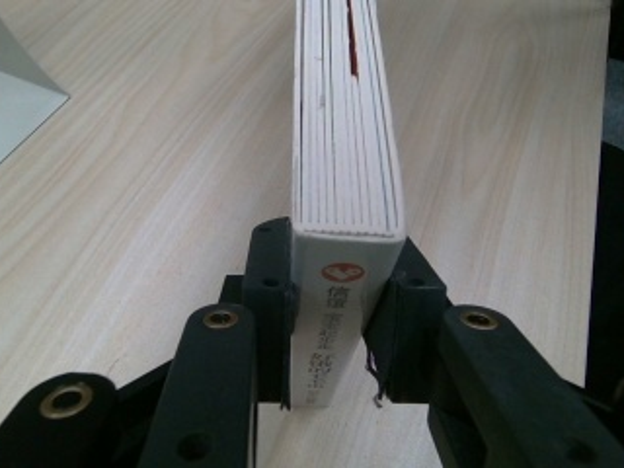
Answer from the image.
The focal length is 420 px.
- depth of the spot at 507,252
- 21.1 centimeters
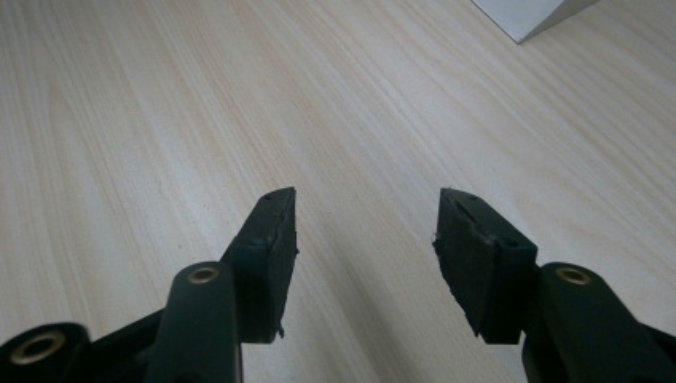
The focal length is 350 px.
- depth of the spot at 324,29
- 20.2 centimeters
